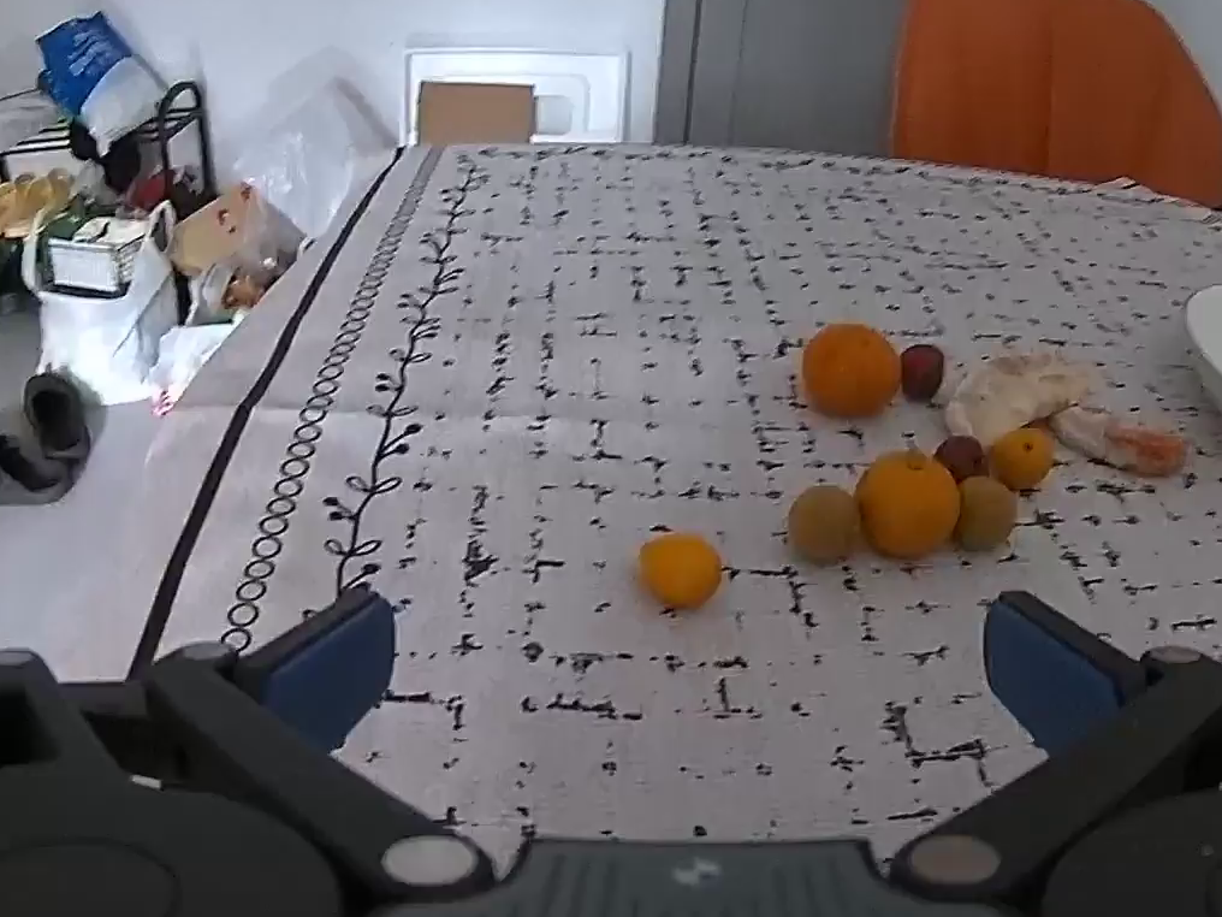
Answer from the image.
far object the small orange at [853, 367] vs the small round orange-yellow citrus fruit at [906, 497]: the small orange
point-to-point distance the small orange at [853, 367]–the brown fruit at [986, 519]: 4 inches
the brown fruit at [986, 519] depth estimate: 12 inches
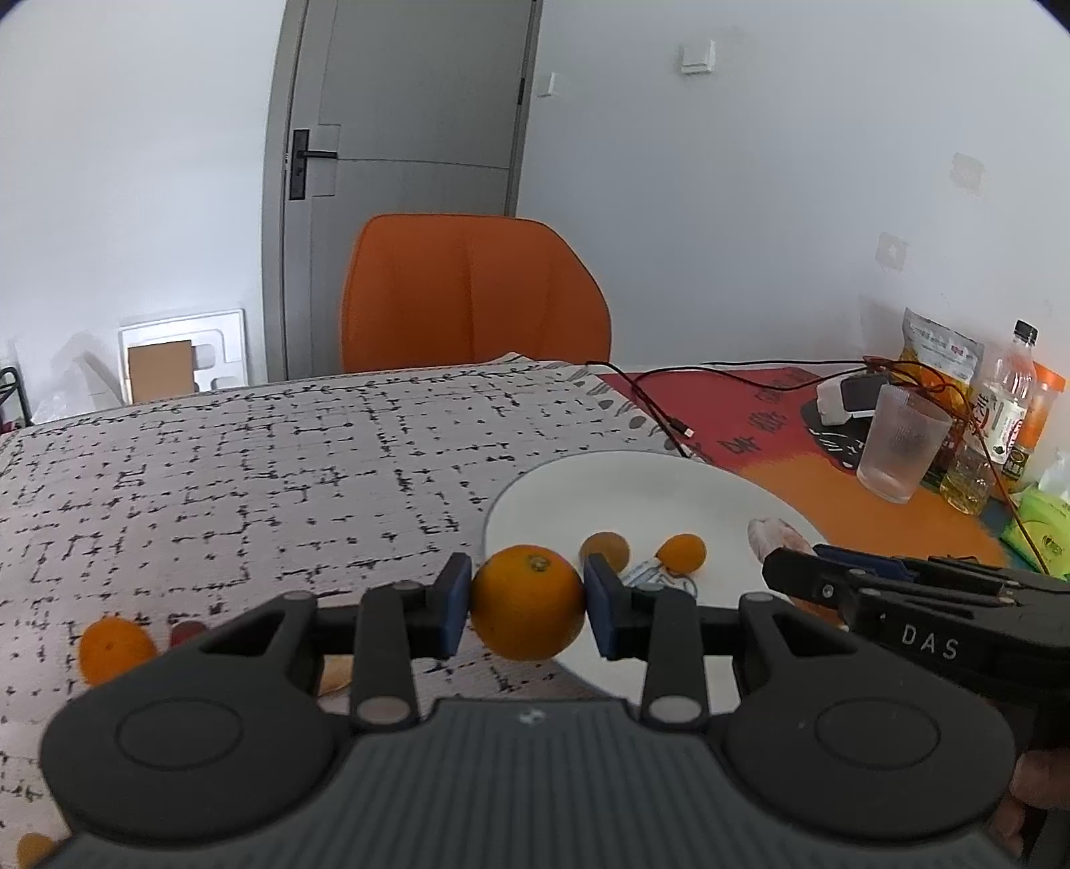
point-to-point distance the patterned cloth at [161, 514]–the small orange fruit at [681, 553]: 13 inches
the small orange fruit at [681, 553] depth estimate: 11 inches
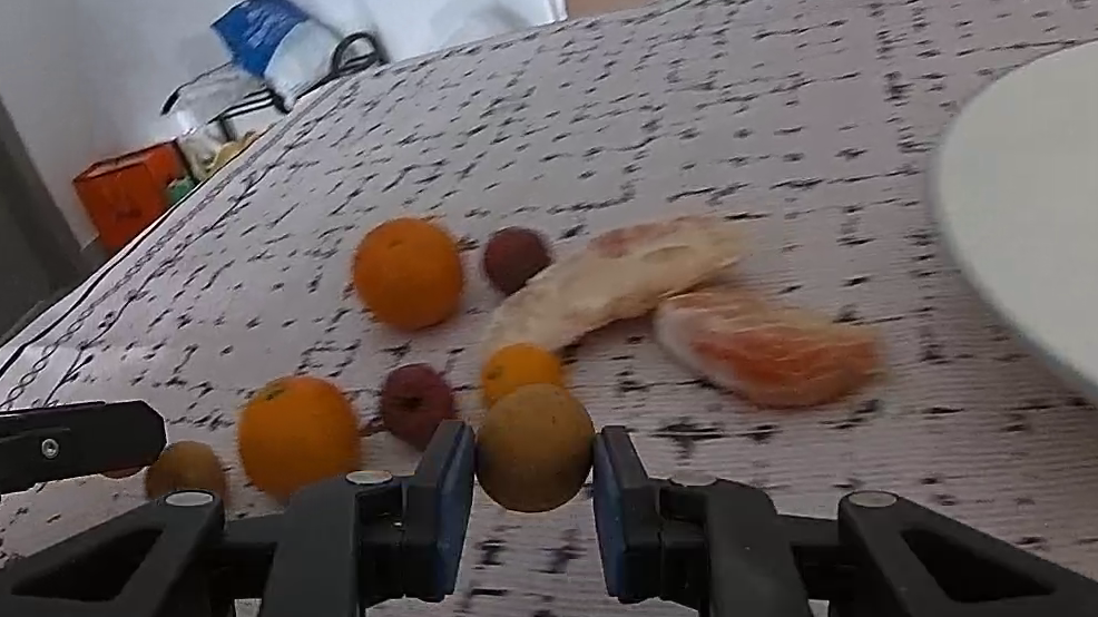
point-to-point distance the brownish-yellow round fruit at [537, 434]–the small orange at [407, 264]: 7 inches
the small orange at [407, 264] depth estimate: 11 inches
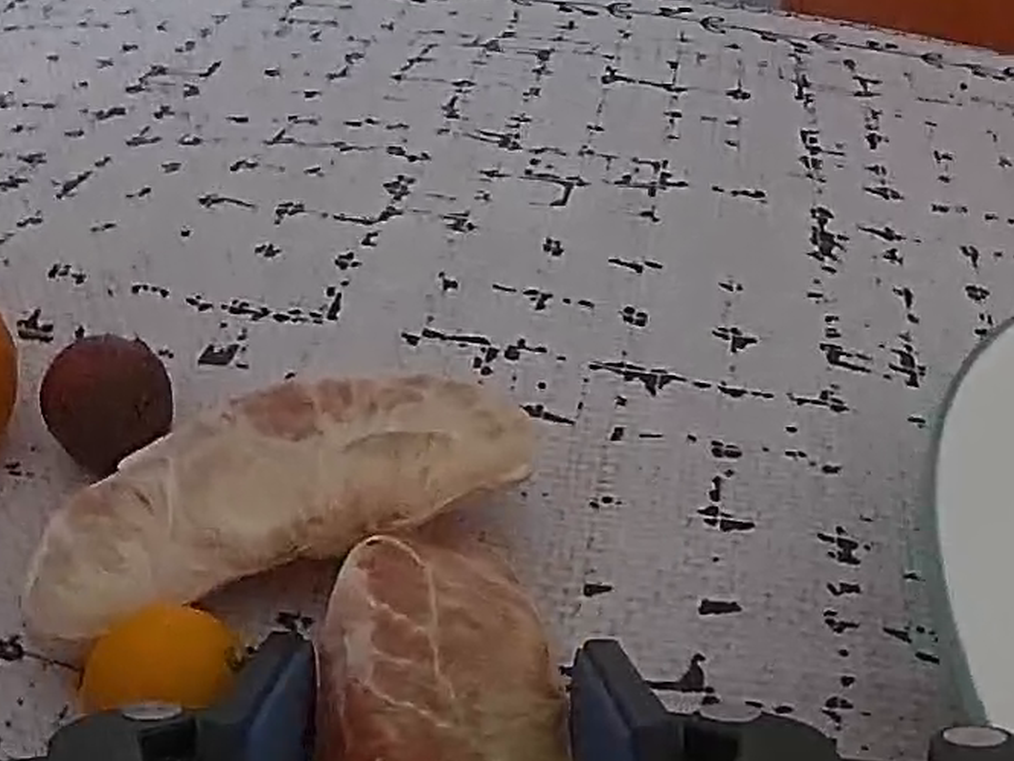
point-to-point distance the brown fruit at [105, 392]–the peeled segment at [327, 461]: 2 inches
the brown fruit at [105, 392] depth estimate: 8 inches
